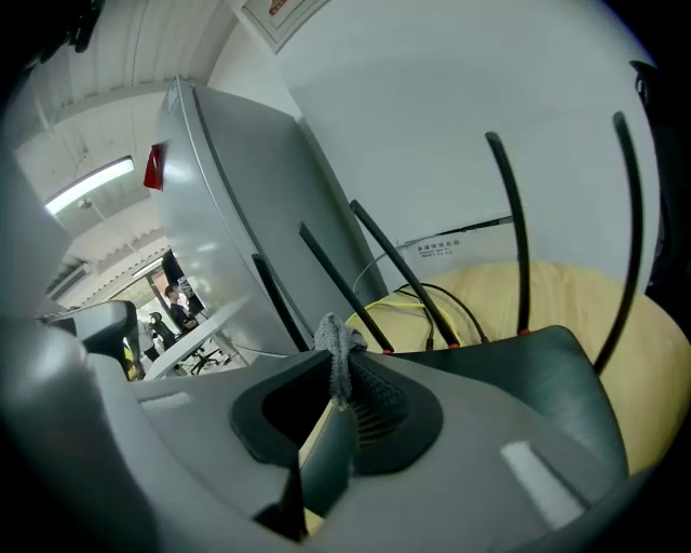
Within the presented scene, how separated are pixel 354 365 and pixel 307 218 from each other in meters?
0.471

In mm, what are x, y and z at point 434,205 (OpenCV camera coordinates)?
(204, -151, 324)

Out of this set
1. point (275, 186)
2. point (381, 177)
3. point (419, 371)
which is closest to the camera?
point (419, 371)

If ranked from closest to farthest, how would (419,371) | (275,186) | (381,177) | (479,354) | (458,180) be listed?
(419,371) < (479,354) < (458,180) < (381,177) < (275,186)

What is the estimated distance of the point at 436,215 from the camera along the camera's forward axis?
1.093 feet

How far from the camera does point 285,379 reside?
63 millimetres

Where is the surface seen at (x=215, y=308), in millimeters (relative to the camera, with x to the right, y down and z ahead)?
(-437, 121, 461)

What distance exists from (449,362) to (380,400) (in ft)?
0.338

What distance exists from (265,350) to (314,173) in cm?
65.6

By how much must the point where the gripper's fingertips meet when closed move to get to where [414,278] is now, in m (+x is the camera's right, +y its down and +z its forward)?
(0.073, -0.048, 0.039)

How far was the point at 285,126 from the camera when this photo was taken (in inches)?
19.16

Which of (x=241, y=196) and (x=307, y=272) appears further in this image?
(x=307, y=272)

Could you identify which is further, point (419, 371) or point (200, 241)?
point (200, 241)

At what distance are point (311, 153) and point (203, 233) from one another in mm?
555

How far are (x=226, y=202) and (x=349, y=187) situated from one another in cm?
30.2

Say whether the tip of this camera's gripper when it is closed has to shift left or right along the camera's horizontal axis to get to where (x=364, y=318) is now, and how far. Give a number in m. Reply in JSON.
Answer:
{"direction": "right", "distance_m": 0.030}

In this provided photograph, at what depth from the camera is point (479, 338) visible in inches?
6.51

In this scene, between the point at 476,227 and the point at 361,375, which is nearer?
the point at 361,375

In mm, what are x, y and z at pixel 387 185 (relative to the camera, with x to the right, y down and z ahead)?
(103, -211, 358)

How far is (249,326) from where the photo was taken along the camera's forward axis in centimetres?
39.0

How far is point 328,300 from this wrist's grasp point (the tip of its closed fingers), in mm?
371

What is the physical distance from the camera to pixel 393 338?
0.247m

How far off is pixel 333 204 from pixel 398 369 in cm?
66.9

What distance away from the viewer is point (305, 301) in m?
0.386

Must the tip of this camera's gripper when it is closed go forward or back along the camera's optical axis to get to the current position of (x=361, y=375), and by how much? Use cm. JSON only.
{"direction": "back", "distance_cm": 2.3}

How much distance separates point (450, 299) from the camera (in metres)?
0.253

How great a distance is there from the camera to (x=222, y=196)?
0.254 meters
